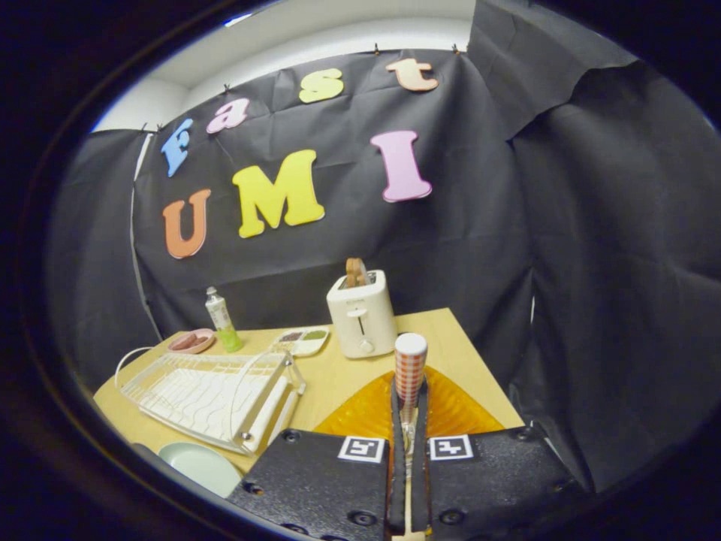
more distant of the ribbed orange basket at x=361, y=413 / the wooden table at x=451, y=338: The wooden table.
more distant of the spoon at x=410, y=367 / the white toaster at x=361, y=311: The white toaster.
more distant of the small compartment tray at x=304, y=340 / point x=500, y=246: Point x=500, y=246.
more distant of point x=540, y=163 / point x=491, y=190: Point x=491, y=190.
